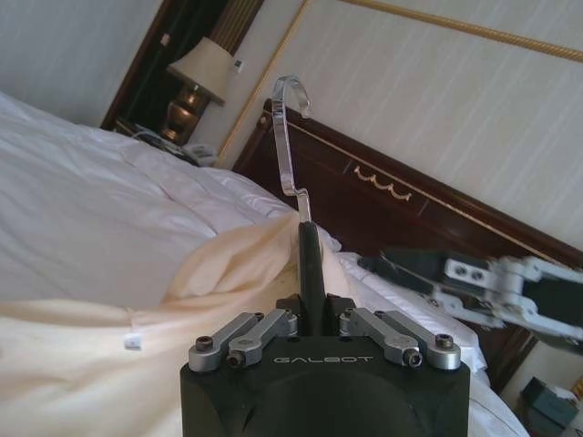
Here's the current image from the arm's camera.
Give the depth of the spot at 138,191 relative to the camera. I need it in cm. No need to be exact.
102
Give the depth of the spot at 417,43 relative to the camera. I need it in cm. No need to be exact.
201
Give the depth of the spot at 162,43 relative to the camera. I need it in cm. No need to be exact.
332
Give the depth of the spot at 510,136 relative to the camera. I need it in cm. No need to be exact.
171
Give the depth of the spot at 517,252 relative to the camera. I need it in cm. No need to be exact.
158
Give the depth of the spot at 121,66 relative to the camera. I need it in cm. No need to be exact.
330
